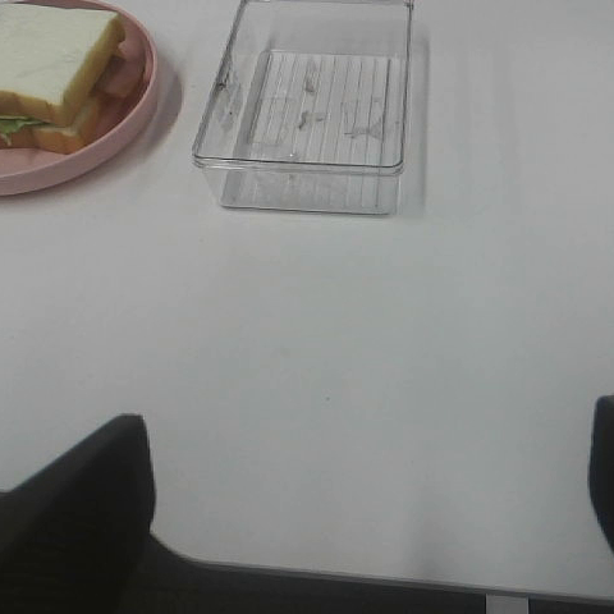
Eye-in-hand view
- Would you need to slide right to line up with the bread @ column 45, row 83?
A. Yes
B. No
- B
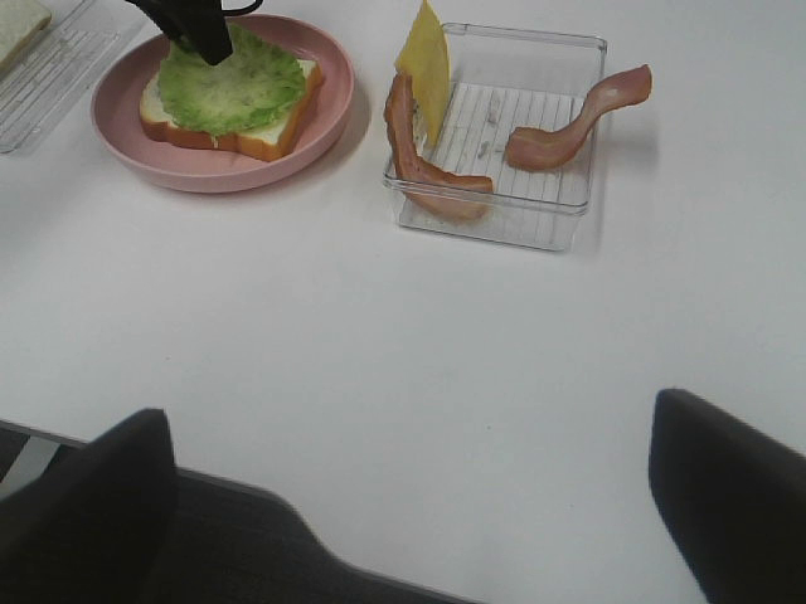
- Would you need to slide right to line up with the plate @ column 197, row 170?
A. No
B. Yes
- A
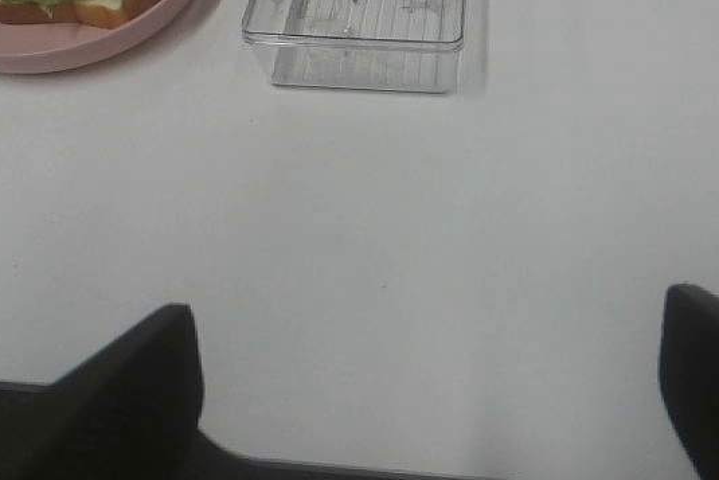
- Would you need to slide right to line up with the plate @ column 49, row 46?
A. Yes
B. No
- B
